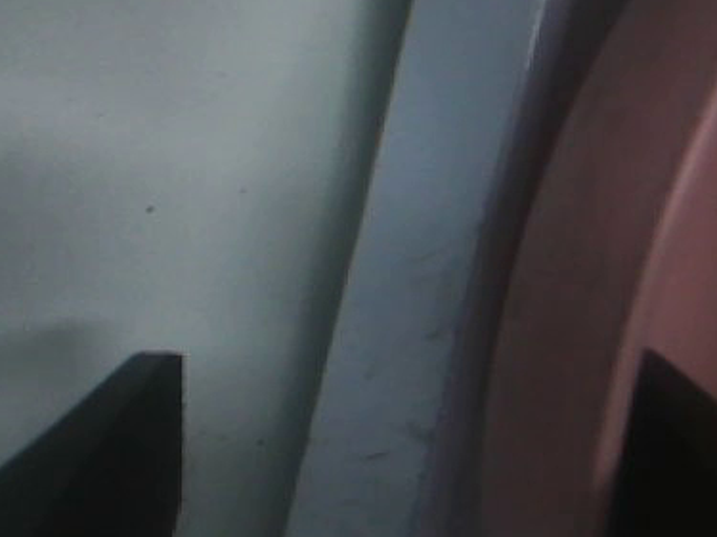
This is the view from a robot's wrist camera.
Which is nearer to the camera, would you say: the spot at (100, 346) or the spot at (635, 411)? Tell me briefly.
Looks like the spot at (635, 411).
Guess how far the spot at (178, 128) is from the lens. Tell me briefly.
Looks like 160 millimetres.
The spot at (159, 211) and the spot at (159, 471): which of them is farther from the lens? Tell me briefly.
The spot at (159, 211), I'd say.
